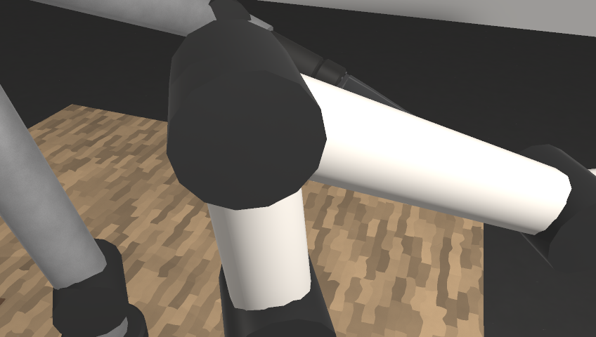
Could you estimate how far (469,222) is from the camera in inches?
32.35

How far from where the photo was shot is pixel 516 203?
38.8 centimetres

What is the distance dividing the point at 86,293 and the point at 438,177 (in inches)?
14.56

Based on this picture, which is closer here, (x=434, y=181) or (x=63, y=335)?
(x=434, y=181)

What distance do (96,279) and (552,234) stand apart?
1.469 feet

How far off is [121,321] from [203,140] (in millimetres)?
356

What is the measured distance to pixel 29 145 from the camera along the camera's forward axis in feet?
1.369

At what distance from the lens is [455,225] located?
2.671 feet

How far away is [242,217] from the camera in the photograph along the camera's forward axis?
1.005 ft

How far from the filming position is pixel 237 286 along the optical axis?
35.1 centimetres

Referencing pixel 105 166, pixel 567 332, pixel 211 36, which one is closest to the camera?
pixel 211 36

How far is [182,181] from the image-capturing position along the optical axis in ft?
0.863

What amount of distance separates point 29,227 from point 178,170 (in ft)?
0.856

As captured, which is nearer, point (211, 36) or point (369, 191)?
point (211, 36)

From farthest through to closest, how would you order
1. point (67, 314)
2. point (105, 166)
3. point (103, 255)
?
point (105, 166) → point (103, 255) → point (67, 314)

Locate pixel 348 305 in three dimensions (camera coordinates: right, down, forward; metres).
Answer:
(0.070, 0.192, 0.659)

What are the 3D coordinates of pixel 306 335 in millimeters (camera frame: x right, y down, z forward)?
(7, 127, 359)

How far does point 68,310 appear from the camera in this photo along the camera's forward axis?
1.594ft

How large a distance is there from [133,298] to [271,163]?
1.582ft

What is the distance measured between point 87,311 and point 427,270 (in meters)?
0.476

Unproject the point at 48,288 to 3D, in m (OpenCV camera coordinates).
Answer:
(-0.354, 0.171, 0.670)

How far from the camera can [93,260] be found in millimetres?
495

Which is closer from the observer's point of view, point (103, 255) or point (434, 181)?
point (434, 181)
